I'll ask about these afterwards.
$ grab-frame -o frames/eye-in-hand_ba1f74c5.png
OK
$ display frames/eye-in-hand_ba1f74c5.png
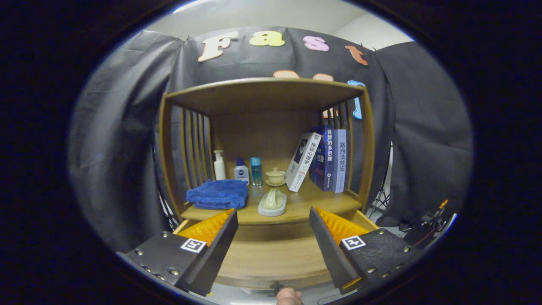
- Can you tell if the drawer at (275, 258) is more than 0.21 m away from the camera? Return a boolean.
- True
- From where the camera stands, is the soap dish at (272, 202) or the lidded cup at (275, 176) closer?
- The soap dish.
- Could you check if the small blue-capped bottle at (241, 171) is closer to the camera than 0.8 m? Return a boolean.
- True
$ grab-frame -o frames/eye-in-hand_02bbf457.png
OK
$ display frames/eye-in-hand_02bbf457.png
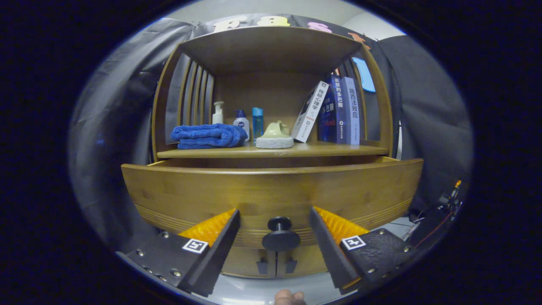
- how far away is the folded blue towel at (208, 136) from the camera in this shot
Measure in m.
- Roughly 0.286 m.
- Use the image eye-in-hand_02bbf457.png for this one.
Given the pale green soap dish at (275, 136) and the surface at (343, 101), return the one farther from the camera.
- The surface at (343, 101).
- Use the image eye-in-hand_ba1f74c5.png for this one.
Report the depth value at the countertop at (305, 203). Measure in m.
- Roughly 0.401 m.
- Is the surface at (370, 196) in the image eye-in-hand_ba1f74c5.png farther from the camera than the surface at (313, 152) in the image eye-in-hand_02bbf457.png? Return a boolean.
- True
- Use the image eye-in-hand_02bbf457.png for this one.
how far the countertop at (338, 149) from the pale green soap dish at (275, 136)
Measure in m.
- Roughly 0.131 m.
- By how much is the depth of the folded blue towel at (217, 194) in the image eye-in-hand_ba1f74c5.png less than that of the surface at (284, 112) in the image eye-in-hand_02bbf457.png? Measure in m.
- 0.205 m.
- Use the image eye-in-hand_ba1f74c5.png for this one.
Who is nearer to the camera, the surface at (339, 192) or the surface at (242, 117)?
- The surface at (339, 192).
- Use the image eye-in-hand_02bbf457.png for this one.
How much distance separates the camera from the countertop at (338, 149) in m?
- Roughly 0.259 m.
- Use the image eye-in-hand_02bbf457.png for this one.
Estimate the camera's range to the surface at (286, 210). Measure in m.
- Roughly 0.154 m.
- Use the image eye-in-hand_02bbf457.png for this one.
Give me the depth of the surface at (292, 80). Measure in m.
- Roughly 0.540 m.
